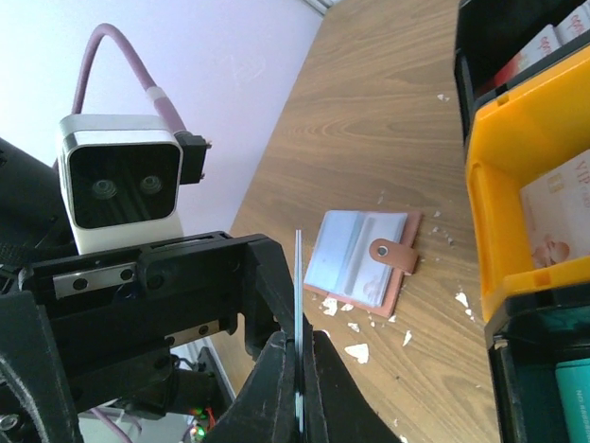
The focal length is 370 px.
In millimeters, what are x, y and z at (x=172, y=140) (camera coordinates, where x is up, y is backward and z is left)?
(33, -149, 49)

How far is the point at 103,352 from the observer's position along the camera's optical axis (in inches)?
6.78

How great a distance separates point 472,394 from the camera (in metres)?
0.250

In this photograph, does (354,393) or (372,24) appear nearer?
(354,393)

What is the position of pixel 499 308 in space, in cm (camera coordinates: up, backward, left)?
(-4.4, -18.4, -10.3)

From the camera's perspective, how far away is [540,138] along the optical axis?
0.230 metres

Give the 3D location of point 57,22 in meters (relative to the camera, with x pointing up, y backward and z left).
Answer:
(0.345, -0.641, 0.412)

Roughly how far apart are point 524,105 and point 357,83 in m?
0.370

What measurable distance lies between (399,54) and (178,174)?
1.399 feet

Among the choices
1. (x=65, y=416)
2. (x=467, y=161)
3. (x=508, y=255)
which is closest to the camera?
(x=65, y=416)

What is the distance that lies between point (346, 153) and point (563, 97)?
12.39 inches

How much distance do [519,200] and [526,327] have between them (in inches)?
4.30

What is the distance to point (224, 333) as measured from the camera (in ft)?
2.060

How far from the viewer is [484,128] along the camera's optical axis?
0.233m

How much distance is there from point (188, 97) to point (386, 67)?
426mm

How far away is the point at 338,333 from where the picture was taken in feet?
1.264

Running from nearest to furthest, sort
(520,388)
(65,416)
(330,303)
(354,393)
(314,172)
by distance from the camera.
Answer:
1. (354,393)
2. (65,416)
3. (520,388)
4. (330,303)
5. (314,172)

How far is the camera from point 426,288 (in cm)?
31.4

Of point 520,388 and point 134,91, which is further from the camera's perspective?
point 134,91

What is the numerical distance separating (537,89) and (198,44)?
68.9 cm

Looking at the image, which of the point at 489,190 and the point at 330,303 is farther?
the point at 330,303

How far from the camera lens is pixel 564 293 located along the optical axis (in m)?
0.154

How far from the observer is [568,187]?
0.227 m
